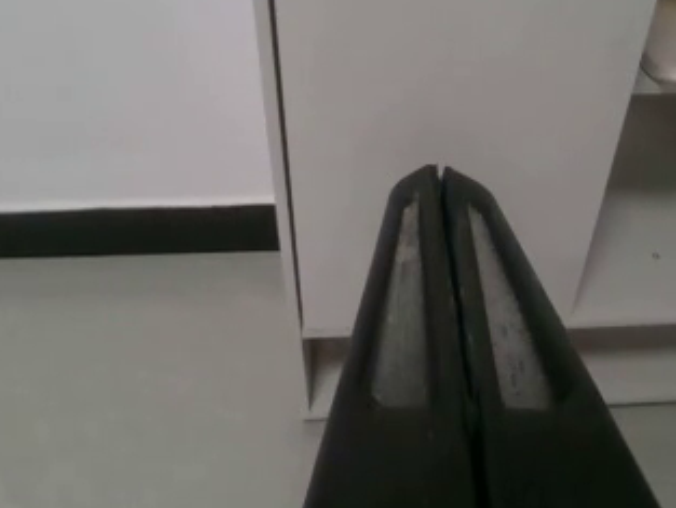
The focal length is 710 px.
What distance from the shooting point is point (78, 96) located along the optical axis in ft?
2.41

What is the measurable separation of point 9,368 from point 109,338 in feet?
0.33

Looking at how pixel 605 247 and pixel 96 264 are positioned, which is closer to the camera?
pixel 605 247

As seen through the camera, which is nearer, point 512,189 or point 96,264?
point 512,189

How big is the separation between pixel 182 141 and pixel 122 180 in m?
0.09

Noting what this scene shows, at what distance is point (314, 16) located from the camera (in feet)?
1.32

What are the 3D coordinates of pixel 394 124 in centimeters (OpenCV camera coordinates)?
(3.6, -8.4, 45.4)

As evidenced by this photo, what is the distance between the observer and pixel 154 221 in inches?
32.68

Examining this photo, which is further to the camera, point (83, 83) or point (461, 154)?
point (83, 83)

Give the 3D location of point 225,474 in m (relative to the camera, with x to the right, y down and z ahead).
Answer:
(-0.103, 0.203, 0.671)

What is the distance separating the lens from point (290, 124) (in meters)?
0.45

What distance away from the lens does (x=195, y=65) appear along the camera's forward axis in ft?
2.33

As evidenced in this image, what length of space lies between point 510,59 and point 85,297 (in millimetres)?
582

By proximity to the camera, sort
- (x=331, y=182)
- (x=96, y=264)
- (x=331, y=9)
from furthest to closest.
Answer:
(x=96, y=264) → (x=331, y=182) → (x=331, y=9)

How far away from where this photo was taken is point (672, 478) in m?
0.65

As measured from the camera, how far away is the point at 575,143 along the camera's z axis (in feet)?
1.55

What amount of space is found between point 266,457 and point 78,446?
0.592 feet

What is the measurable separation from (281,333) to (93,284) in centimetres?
23.4

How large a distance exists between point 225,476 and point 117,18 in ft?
1.45

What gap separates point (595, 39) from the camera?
1.379ft

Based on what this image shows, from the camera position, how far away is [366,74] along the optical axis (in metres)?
0.43

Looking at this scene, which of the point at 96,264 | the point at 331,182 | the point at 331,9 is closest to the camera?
the point at 331,9

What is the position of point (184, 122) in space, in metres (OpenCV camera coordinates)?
(-0.162, -0.140, 0.754)
